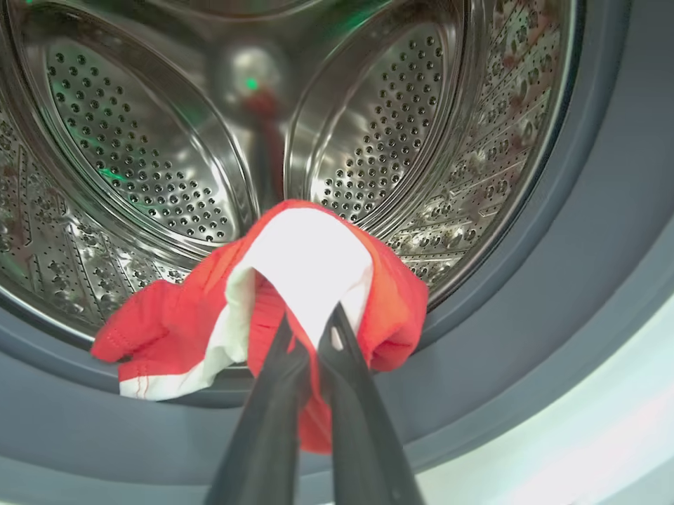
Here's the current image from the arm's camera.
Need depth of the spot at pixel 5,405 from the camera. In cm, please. 12.3 cm
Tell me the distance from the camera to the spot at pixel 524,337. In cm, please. 14.3 cm
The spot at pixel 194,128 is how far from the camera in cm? 33.6 cm
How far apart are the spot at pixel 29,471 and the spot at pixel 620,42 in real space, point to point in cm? 25.8 cm
